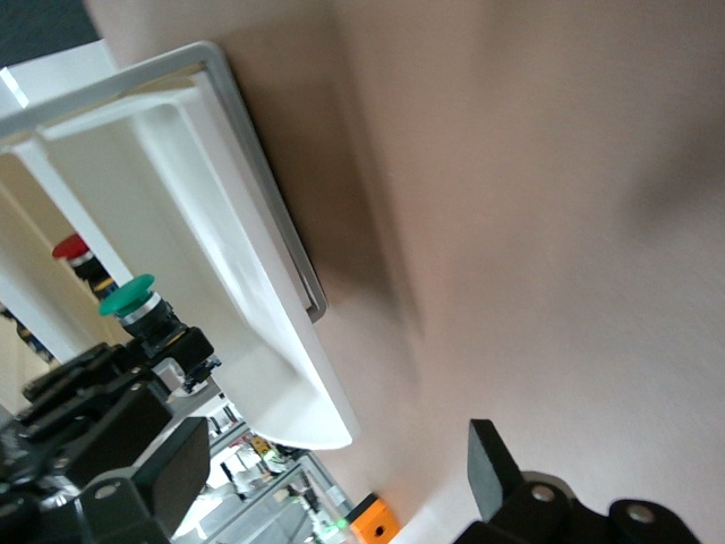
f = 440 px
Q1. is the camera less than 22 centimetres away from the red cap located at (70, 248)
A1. no

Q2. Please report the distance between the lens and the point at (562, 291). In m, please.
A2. about 0.199 metres

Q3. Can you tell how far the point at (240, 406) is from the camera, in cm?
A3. about 49.0 centimetres

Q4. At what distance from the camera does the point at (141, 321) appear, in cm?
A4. about 32.2 centimetres

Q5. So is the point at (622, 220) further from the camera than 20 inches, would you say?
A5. no

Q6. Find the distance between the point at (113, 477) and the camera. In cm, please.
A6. about 10.8 centimetres

